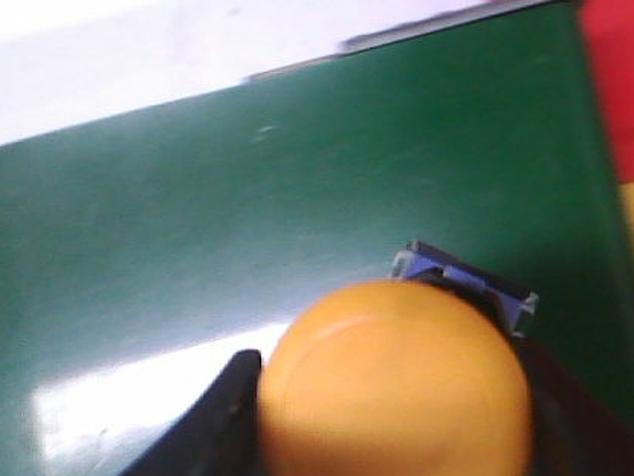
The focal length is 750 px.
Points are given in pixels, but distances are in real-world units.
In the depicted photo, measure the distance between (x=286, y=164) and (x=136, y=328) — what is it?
0.070 m

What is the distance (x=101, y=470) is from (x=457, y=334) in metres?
0.178

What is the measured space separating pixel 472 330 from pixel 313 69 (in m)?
0.161

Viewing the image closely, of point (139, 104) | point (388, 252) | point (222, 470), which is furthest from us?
point (139, 104)

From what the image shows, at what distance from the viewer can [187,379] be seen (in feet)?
0.784

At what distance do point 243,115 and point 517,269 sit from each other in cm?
9.9

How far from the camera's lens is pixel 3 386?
250 millimetres

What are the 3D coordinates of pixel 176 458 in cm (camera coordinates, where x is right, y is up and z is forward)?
(-1.5, -2.4, 8.5)

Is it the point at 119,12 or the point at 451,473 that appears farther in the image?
the point at 119,12

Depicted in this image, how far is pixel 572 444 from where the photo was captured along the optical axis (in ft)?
0.266

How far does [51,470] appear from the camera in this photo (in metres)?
0.244

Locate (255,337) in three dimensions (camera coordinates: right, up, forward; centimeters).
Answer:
(-1.9, -3.1, 23.6)

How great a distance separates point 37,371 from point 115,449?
0.035 meters

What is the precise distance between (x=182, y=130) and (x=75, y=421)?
0.096 meters

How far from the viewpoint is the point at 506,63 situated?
0.230 m

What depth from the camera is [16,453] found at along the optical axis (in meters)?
0.246

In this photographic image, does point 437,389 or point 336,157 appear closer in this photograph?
point 437,389

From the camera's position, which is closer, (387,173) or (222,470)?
(222,470)

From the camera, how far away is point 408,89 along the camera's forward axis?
0.235 meters

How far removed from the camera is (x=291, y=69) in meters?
0.243

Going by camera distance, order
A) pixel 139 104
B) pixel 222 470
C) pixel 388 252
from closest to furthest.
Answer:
pixel 222 470 → pixel 388 252 → pixel 139 104

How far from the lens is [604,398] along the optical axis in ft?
0.704

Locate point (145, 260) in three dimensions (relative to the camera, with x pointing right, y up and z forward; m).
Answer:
(-0.054, -0.007, 0.245)
